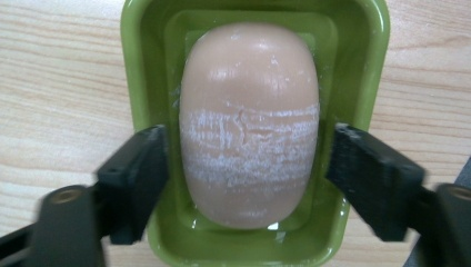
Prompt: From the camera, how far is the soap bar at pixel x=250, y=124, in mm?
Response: ~79 mm

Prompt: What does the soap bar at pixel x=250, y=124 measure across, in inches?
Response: ~1.9 in

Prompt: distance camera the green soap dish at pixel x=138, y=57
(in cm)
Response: ~8.5 cm

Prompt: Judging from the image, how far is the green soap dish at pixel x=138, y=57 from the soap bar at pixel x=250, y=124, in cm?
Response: ~4.7 cm

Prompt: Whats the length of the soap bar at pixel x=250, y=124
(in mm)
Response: ~74 mm

